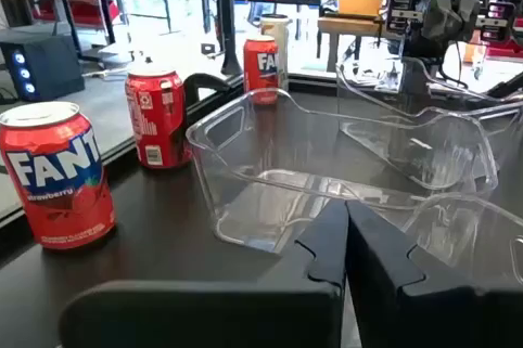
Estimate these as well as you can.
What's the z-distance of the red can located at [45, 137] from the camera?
26.7 centimeters
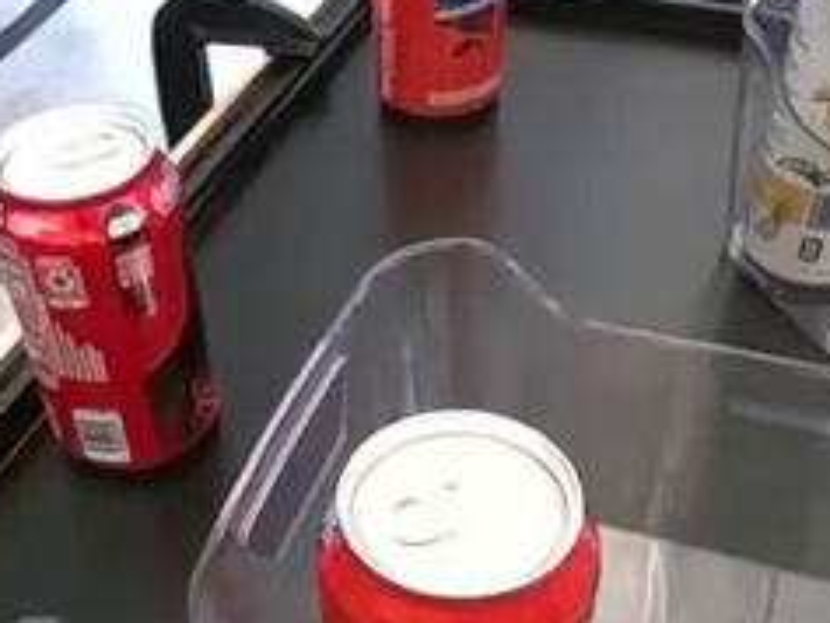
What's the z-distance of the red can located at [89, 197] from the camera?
35.2 centimeters
